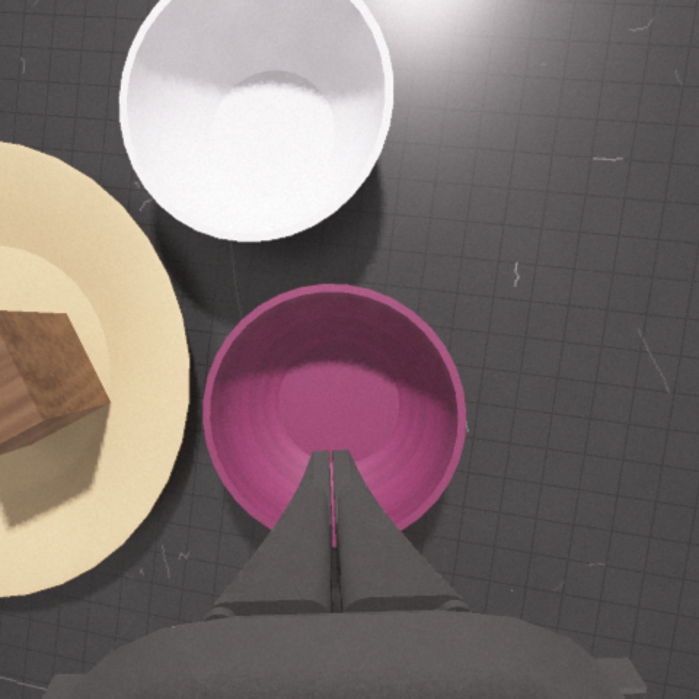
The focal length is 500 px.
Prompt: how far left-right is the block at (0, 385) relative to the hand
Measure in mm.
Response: Left 130 mm

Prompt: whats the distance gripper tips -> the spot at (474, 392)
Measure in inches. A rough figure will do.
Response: 4 in

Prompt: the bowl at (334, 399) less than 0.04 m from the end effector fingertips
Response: No

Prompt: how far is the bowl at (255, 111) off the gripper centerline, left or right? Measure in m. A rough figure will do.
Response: Left 0.03 m

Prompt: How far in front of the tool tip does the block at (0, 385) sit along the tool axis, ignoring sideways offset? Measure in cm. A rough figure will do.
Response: 6 cm

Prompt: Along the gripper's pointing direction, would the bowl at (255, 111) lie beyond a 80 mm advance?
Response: Yes

